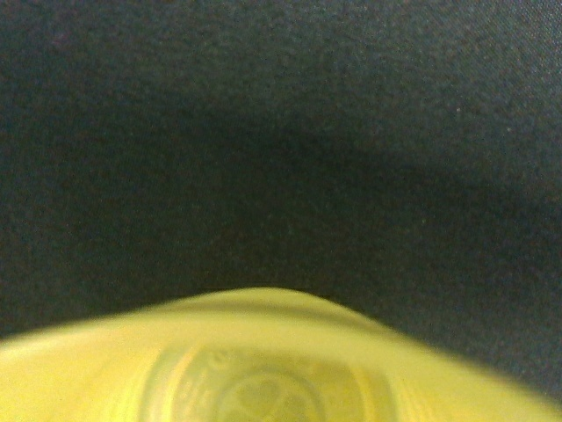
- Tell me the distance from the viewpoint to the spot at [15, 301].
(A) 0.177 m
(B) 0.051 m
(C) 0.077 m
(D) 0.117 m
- D
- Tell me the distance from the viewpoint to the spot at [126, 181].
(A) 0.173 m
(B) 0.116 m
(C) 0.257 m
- B
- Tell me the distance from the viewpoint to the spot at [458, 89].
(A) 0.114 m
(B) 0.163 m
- A
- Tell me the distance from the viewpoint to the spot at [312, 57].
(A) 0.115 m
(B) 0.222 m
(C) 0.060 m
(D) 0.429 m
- A
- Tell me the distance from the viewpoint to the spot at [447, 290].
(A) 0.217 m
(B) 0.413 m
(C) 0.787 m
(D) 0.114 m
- D
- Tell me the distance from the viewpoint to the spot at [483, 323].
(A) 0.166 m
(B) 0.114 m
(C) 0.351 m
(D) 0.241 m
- B
